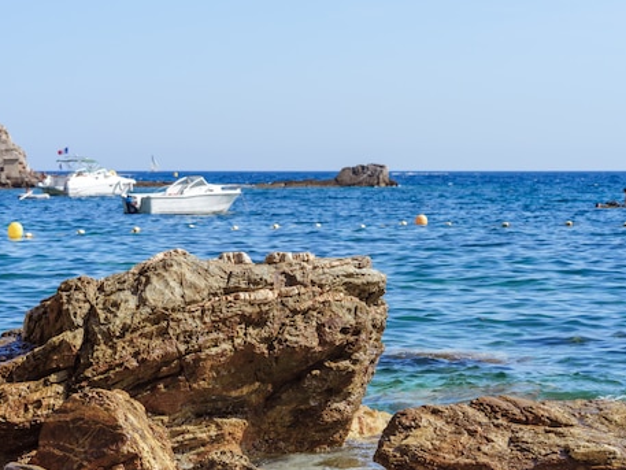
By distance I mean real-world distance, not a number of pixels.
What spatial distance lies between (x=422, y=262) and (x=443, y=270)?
205cm

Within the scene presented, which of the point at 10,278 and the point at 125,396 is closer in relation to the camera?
the point at 125,396

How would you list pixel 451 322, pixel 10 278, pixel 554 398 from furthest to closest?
pixel 10 278 → pixel 451 322 → pixel 554 398

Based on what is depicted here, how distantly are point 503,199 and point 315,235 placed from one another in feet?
141

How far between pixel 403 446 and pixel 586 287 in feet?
47.0

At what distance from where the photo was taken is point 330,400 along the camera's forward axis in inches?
377

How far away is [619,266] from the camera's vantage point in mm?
26195

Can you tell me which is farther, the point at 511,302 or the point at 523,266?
the point at 523,266

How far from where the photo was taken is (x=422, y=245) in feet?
109

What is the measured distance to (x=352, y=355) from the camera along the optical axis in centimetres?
968

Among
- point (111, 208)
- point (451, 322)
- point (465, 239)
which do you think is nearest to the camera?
point (451, 322)

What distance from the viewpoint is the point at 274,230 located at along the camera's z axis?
138ft

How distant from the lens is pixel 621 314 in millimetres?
18082

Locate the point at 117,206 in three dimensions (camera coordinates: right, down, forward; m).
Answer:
(-13.32, -1.95, 67.54)

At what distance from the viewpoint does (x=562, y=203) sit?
69.7 metres

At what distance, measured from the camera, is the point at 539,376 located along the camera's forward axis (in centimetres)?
1322

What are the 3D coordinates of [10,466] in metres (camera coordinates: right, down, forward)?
(-2.35, 1.79, 7.68)

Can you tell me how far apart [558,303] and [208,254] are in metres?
14.1

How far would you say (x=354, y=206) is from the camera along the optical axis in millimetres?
66903

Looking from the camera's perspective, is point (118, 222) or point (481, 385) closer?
point (481, 385)

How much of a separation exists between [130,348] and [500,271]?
56.1 feet

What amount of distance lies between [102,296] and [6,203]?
199ft

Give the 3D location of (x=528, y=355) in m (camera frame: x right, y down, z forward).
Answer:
(3.12, 1.75, 14.56)
